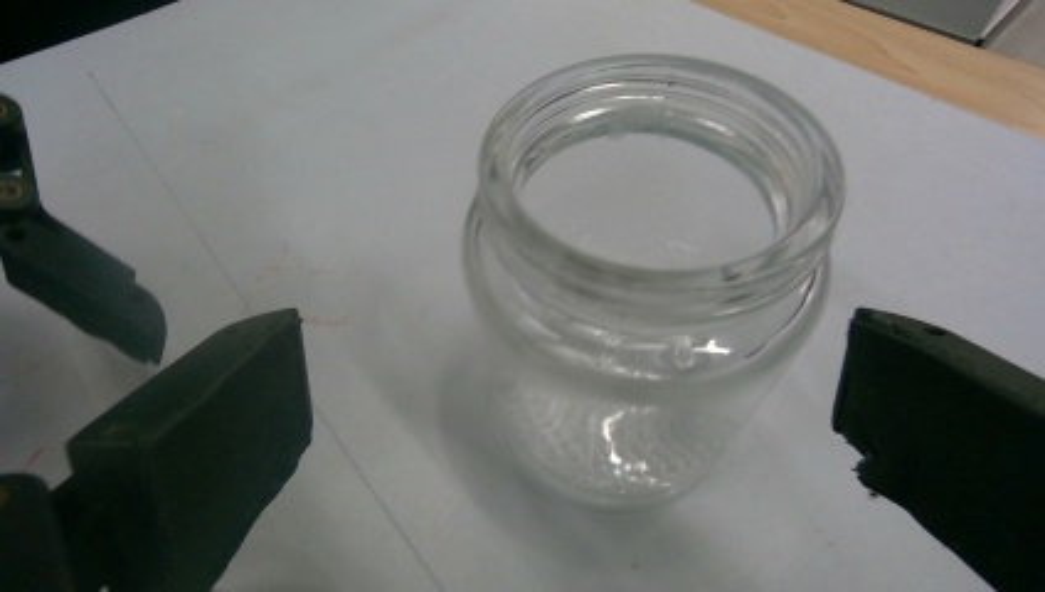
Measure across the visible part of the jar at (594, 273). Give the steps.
Actual span ≈ 13.1 cm
Opposite edges: (464, 250), (818, 314)
Span in the image = √((818 - 464)² + (314 - 250)²) = 360 px
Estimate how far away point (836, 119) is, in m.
0.249
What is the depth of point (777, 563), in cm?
14.4
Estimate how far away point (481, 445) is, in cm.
16.9
